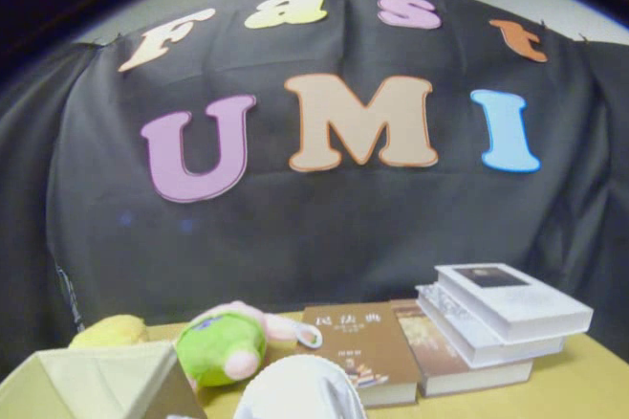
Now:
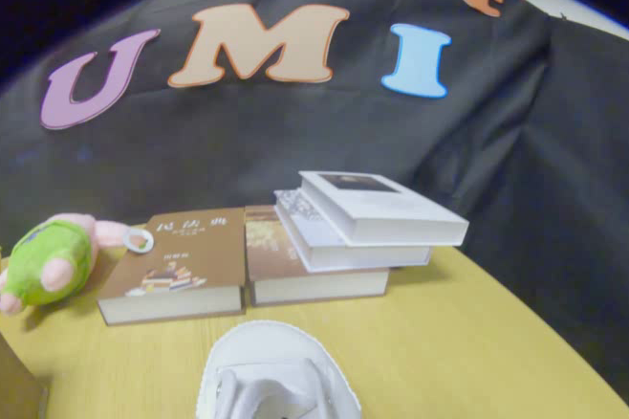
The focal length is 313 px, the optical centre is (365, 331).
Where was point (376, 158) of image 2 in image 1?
[492, 241]
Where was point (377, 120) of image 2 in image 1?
[487, 203]
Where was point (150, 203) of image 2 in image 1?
[288, 289]
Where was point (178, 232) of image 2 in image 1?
[339, 328]
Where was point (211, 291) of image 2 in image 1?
[393, 387]
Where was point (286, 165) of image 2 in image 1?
[414, 253]
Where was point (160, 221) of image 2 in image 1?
[315, 314]
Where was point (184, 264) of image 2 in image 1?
[361, 361]
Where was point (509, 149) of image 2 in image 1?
[602, 212]
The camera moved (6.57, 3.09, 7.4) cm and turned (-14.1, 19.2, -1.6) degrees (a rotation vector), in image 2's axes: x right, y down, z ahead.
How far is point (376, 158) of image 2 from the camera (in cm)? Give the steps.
Match in image 1: (492, 241)
Lens distortion: too large to triangulate
Depth ≈ 62.3 cm
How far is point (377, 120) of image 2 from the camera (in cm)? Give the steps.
Match in image 1: (487, 203)
Lens distortion: too large to triangulate
Depth ≈ 54.7 cm
